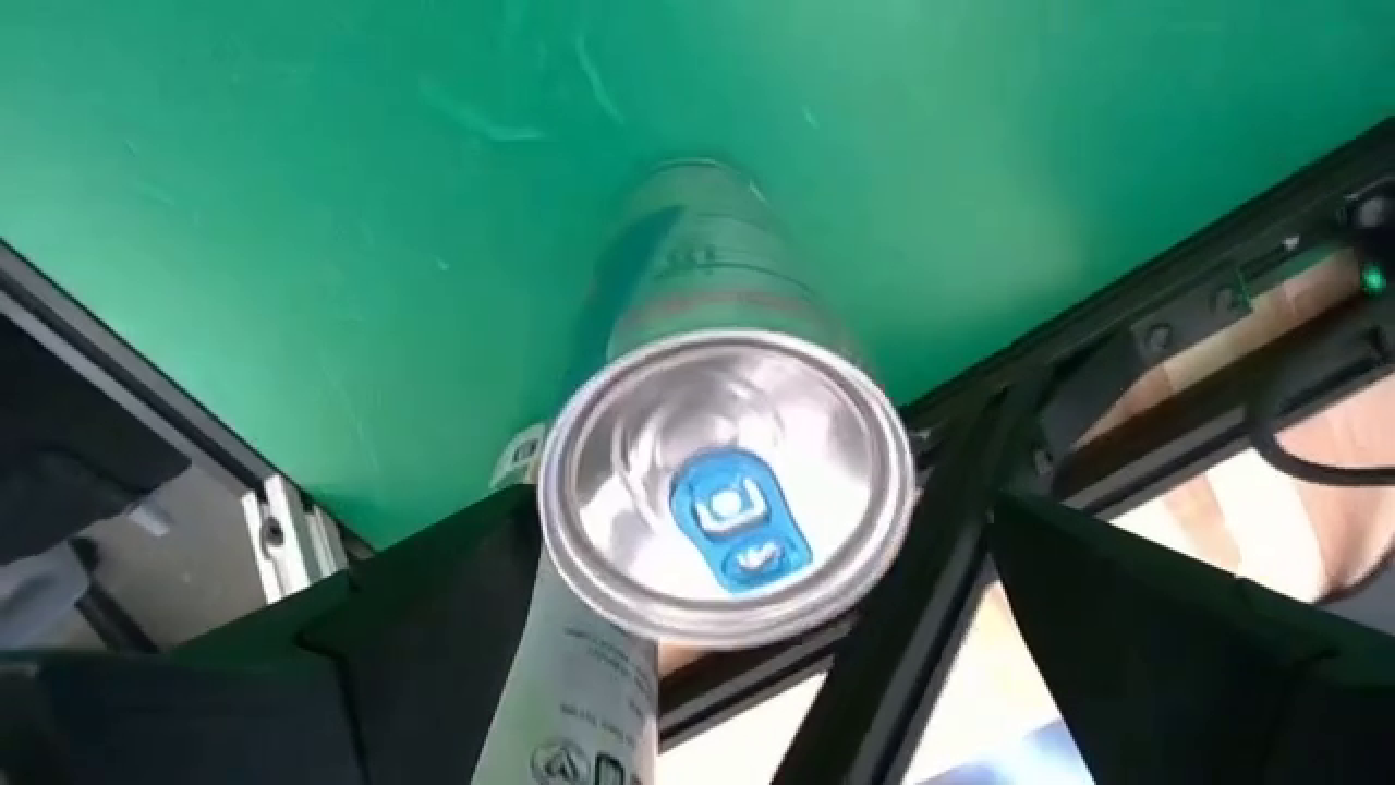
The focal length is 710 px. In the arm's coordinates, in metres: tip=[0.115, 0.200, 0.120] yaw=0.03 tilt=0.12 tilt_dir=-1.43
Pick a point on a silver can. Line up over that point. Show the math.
Silver can: at (729, 469)
Going straight down, the gripper lands at: (775, 517)
Error right in the picture ≈ -0.008 m
Error up in the picture ≈ 0.014 m
Picture right, in the arm's axes = (cos(yaw), sin(yaw)) = (cos(0.03), sin(0.03)) = (1.000, 0.030)
Picture up, in the arm's axes = (-sin(yaw), cos(yaw)) = (-0.030, 1.000)
Move = error right × picture right + error up × picture up = -0.008 × (1.000, 0.030) + 0.014 × (-0.030, 1.000) = (-0.008, 0.014) m
New position = tip + move = (0.115, 0.200) + (-0.008, 0.014) = (0.107, 0.214) m
Distance to move = √((-0.008)² + 0.014²) = 0.016 m
Lined up before the move (within 0.02 m)? 0.016 < 0.02, so yes
